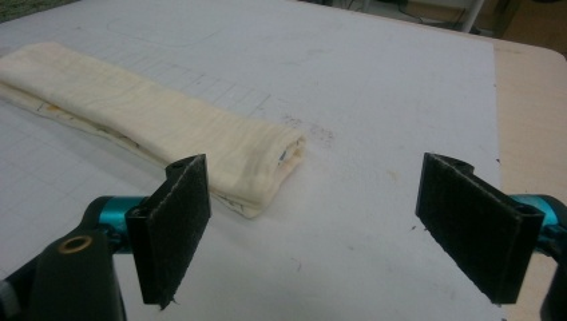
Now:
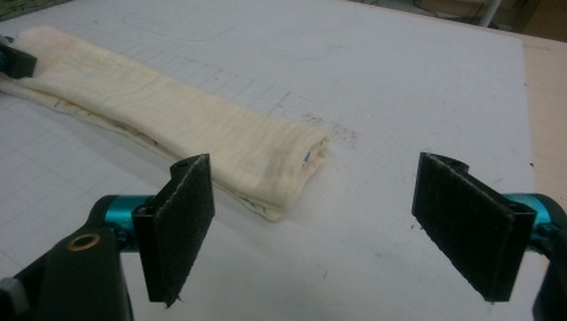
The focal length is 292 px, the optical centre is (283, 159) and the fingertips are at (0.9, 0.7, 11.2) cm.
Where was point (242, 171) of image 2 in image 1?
[221, 171]
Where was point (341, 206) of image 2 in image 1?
[317, 203]
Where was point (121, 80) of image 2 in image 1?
[104, 85]
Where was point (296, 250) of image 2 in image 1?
[272, 245]
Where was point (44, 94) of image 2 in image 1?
[29, 96]
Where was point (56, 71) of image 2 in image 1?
[41, 74]
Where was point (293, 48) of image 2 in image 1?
[275, 53]
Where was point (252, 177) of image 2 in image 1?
[230, 176]
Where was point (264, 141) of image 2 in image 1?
[242, 141]
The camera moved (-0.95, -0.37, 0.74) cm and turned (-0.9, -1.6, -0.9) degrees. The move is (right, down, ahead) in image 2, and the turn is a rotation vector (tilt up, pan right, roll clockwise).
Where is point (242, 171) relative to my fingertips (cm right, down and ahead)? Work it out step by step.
In image 1: (221, 171)
Lens distortion: small
With the camera's turn undone = (221, 171) rotated by (0.9, 1.6, 0.9) degrees = (229, 165)
Parallax in x = 229 - 242 = -13 px
Pixels from centre = 229 - 283 = -54 px
Depth = (focal length * move right - pixels from centre * move ahead) / parallax = (292 * (-0.95) - (-54) * 0.74) / (-13) = (-277.4 - (-39.96)) / (-13) = -237.44 / (-13) = 18.3 cm
Right of the camera = (x - centre x) * depth / focal length = (242 - 283) * 18.3 / 292 = -2.6 cm
Down from the camera = (y - centre y) * depth / focal length = (171 - 159) * 18.3 / 292 = 0.8 cm
Offset = (right, down, depth) - fingertips = (-2.6, 0.8, 18.3) - (0.9, 0.7, 11.2) = (-3.5, 0.1, 7.1) cm
If I closed now, would that point be between the fingertips? no
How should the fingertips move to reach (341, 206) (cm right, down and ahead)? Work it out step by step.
In image 1: (317, 203)
Lens distortion: small
With the camera's turn undone = (317, 203) rotated by (0.9, 1.6, 0.9) degrees = (325, 199)
Parallax in x = 325 - 341 = -16 px
Pixels from centre = 325 - 283 = 42 px
Depth = (focal length * move right - pixels from centre * move ahead) / parallax = (292 * (-0.95) - 42 * 0.74) / (-16) = (-277.4 - 31.08) / (-16) = -308.48 / (-16) = 19.3 cm
Right of the camera = (x - centre x) * depth / focal length = (341 - 283) * 19.3 / 292 = 3.8 cm
Down from the camera = (y - centre y) * depth / focal length = (206 - 159) * 19.3 / 292 = 3.1 cm
Offset = (right, down, depth) - fingertips = (3.8, 3.1, 19.3) - (0.9, 0.7, 11.2) = (2.9, 2.4, 8.1) cm
If I closed now, would that point be between the fingertips? no
